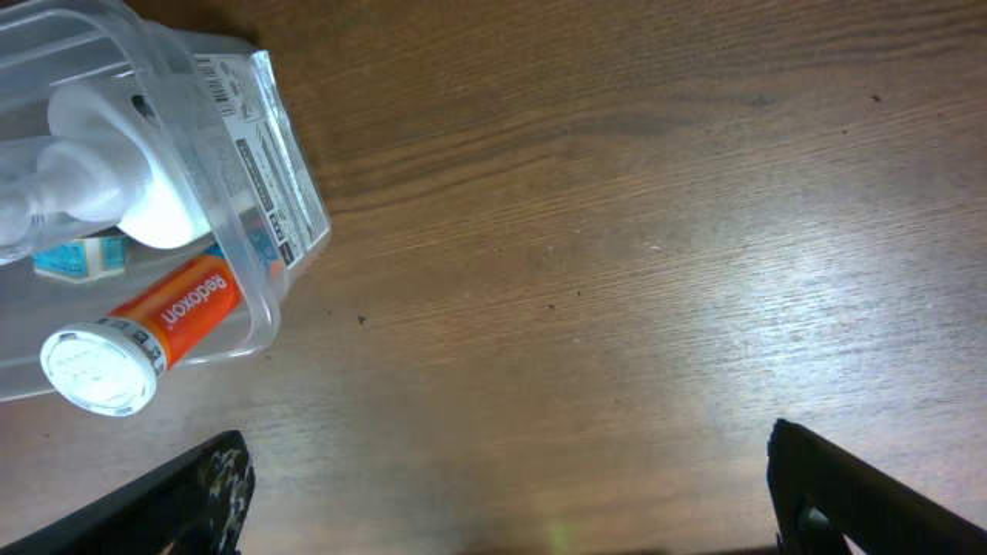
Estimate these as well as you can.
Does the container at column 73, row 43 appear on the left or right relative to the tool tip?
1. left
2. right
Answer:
1. left
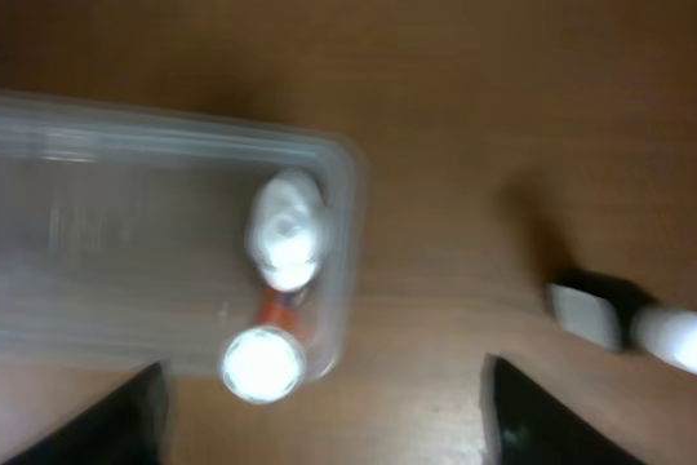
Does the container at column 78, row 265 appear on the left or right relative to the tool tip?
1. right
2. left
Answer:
2. left
